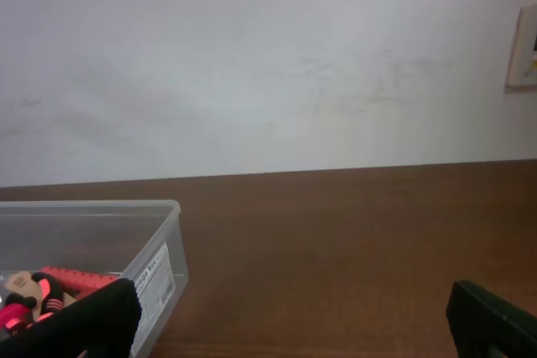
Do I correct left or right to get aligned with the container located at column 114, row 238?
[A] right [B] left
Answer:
[B] left
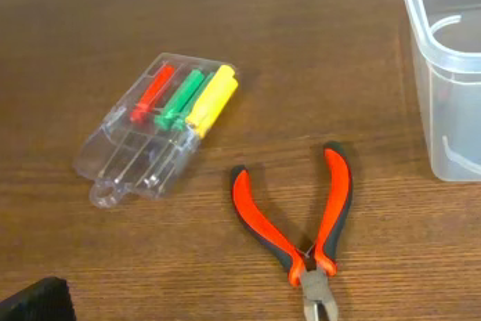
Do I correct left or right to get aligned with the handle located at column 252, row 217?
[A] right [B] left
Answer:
[B] left
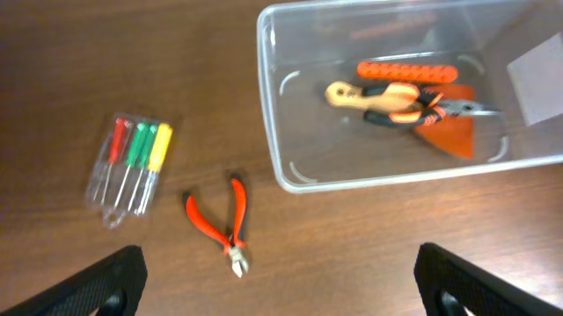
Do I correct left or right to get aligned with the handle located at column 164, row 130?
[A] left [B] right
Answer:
[A] left
